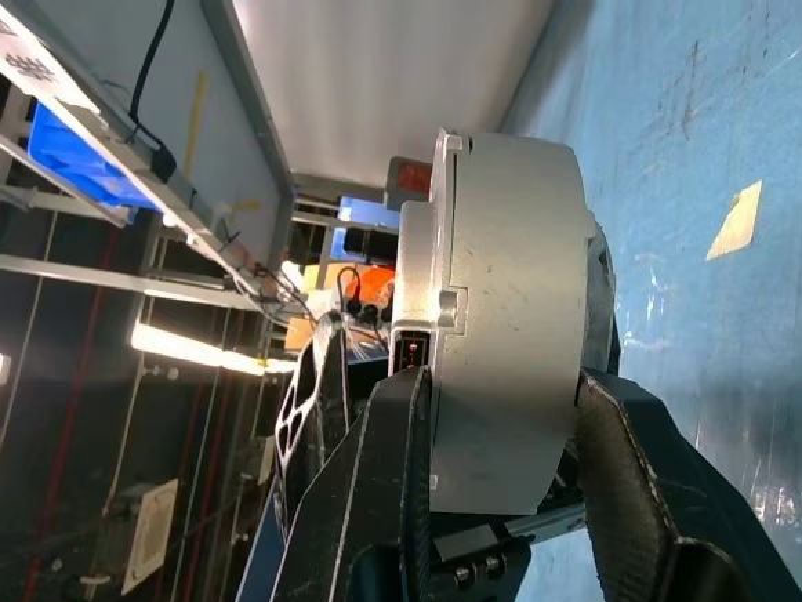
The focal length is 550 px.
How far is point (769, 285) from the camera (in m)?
0.196
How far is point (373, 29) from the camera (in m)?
0.779
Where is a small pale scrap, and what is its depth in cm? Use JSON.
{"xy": [735, 218], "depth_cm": 22.4}
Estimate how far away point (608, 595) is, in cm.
7.8
